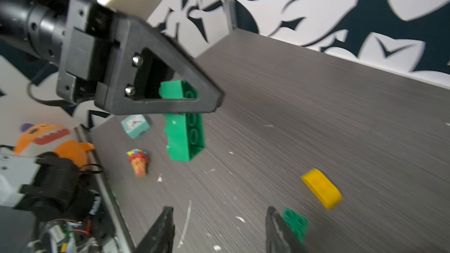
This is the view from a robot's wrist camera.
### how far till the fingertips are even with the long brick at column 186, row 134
5.5 centimeters

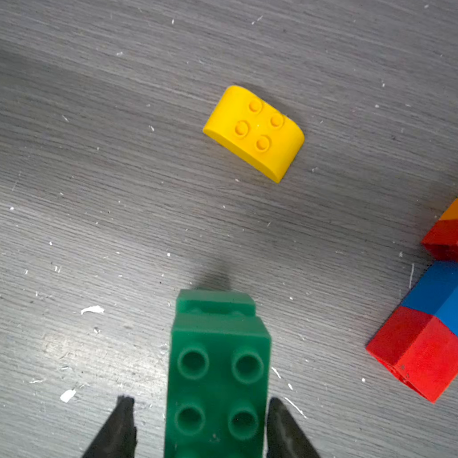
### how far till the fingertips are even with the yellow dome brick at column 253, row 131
13.3 centimeters

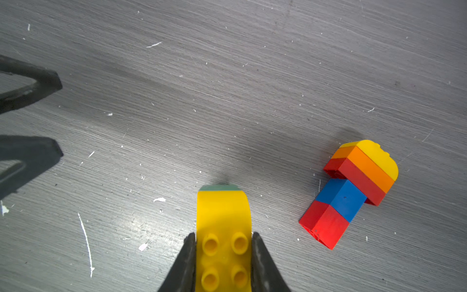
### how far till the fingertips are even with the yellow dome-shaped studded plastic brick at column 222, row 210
0.9 centimeters

